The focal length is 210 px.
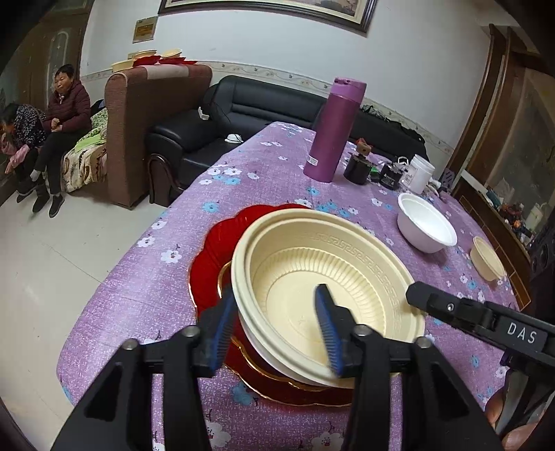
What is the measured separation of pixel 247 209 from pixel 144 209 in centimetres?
139.1

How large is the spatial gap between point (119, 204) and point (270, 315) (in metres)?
1.60

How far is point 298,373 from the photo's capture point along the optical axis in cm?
7.9

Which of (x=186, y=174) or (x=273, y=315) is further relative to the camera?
(x=186, y=174)

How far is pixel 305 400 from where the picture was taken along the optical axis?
102 millimetres

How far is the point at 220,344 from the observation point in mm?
76

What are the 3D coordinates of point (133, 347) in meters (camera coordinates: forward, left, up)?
(0.063, 0.058, -0.046)

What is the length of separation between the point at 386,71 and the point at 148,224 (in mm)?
2165

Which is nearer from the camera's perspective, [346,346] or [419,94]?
[346,346]

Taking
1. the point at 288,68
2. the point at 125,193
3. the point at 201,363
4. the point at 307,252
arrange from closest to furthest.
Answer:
1. the point at 201,363
2. the point at 307,252
3. the point at 125,193
4. the point at 288,68

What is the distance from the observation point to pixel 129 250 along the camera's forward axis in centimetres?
19.0

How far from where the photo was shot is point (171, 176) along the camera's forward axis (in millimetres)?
1195

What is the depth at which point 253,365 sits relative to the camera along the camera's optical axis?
0.401 feet

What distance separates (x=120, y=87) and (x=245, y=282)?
48.86 inches

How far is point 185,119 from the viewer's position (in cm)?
121.0

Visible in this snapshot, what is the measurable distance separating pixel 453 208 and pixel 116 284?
3.151 ft

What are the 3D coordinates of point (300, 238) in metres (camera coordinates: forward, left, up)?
(0.173, -0.020, -0.004)

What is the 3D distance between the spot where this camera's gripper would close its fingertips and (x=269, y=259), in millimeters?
28

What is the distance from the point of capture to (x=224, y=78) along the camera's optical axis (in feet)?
4.37

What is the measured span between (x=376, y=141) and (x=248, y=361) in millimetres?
1693

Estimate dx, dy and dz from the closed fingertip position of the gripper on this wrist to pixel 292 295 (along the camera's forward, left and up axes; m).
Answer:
(0.024, -0.012, -0.011)

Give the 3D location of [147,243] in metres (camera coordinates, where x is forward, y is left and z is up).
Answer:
(0.200, 0.140, -0.011)

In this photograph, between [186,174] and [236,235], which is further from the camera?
[186,174]

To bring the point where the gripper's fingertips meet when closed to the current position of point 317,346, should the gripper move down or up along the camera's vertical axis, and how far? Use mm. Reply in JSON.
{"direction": "down", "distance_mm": 39}

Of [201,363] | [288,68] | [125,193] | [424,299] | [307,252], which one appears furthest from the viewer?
[288,68]

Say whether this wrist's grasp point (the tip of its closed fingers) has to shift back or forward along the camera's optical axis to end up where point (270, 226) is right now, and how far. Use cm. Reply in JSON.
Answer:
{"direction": "forward", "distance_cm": 2.1}

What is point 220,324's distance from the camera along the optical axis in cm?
8.6
